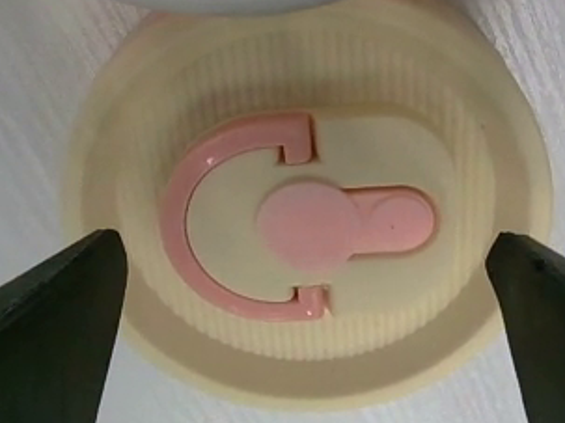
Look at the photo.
(1) camera to the flat cream lid @ column 470, row 174 distance pls
[a] 16.7 cm
[b] 7.7 cm
[c] 36.1 cm
Solution: a
(2) How far back from the lens is the spot at column 362, row 131?
[a] 7.4 cm
[b] 16.1 cm
Solution: b
(3) How far away from the viewer does the spot at column 523, row 312 sit?
[a] 13.3 cm
[b] 7.3 cm
[c] 24.4 cm
Solution: a
